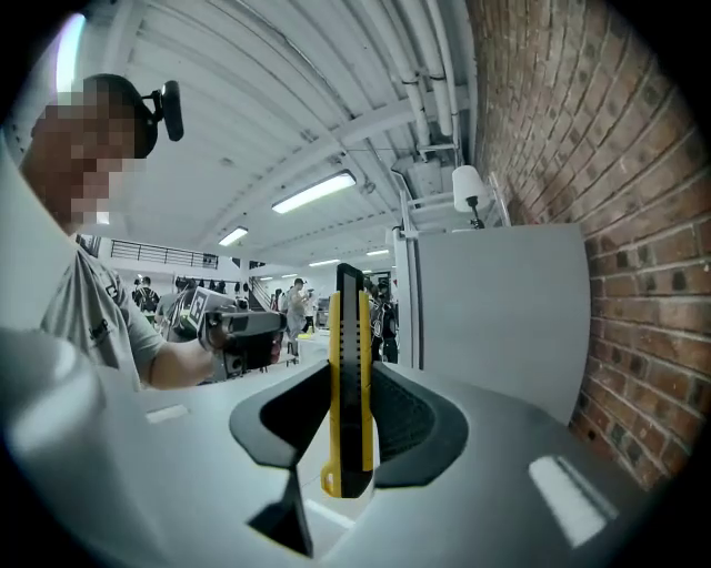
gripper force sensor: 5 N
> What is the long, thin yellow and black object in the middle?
It is a utility knife.
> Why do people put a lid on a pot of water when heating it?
A lid keeps heat in, so the water boils faster.
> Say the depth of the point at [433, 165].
136.0 cm.
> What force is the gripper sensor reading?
The gripper force sensor reads 5 N.
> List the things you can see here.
utility knife, gripper fingers, people, brick wall, ceiling lights, pipes, grey panel
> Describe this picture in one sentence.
A gripper holds a yellow and black utility knife upright in a large indoor workspace, with a person wearing a headset on the left and a brick wall on the right.
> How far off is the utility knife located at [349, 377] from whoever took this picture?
9.6 cm.
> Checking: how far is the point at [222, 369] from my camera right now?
20.3 cm.
